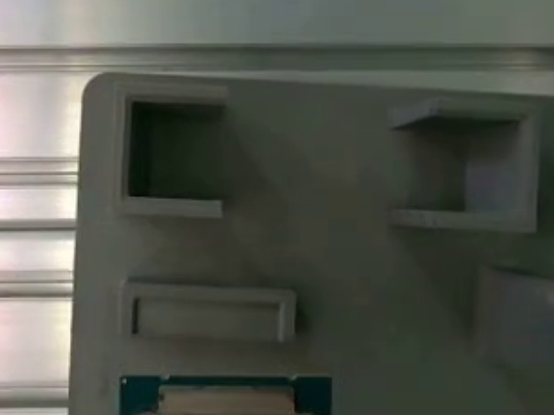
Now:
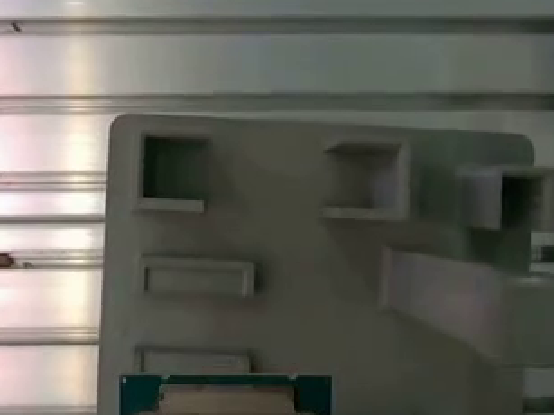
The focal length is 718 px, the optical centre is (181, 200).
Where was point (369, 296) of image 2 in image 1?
[458, 338]
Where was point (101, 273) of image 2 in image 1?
[71, 304]
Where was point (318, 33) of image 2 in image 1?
out of view
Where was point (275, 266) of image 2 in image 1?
[323, 294]
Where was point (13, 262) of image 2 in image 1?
out of view
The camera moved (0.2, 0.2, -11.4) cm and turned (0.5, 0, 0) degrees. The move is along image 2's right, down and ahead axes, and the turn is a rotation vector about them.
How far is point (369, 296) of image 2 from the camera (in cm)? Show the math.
Same point in image 1: (458, 338)
Lens distortion: small
Without the rotation = (458, 338) rotated by (-0.5, 0, 0) degrees = (458, 345)
Shift in x = 458 - 369 = 89 px
Pixels from centre = 458 - 181 = 277 px
Depth = (focal length · move right - pixels from centre · move ahead) / shift = (718 · 0.2 - 277 · (-11.4)) / 89 = (143.6 - (-3157.8)) / 89 = 3301.4 / 89 = 37.1 cm
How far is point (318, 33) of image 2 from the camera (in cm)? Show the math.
Same point in image 1: out of view, so can't triangulate
Estimated depth ≈ 36.9 cm
